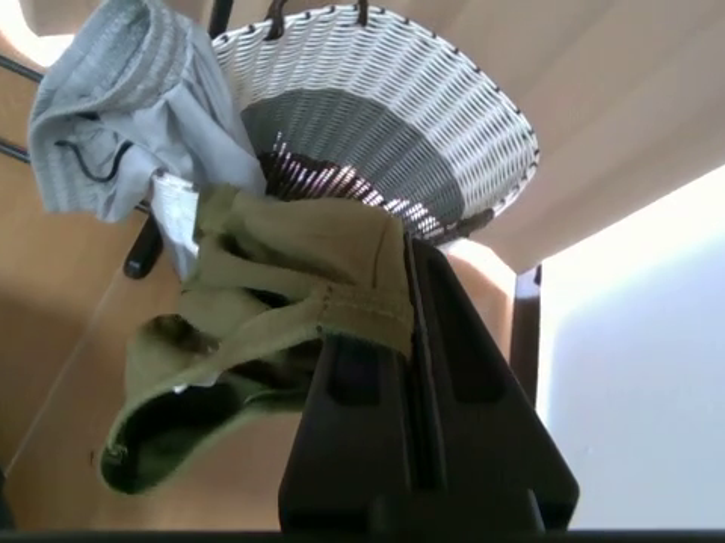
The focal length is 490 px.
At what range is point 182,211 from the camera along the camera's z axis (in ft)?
1.489

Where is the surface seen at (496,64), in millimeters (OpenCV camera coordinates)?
(215, -332, 783)

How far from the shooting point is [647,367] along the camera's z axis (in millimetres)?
831

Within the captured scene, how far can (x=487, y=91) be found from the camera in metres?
0.724

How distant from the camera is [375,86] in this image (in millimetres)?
746

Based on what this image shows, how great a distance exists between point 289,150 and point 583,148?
542mm

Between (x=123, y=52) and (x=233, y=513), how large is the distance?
26.39 inches

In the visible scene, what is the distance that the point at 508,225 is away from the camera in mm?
1137

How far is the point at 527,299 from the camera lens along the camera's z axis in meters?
1.182

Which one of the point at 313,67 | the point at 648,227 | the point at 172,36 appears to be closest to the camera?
the point at 172,36

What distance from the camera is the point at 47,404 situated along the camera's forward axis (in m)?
0.706

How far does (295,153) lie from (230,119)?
1.275ft

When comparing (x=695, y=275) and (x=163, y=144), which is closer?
(x=163, y=144)

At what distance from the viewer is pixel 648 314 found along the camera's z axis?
87.6cm

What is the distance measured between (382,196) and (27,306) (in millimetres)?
605

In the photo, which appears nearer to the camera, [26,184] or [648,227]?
[26,184]

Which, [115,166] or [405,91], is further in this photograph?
[405,91]

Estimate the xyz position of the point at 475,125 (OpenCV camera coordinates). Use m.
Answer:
(0.178, -0.229, 0.772)

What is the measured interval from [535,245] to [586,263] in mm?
143

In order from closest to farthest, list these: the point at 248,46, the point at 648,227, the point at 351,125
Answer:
the point at 248,46 → the point at 351,125 → the point at 648,227

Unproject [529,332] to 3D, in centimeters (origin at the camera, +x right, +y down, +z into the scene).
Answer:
(38.7, 14.2, 113.1)

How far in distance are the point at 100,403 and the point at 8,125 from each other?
0.505m

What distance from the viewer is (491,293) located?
1205 millimetres
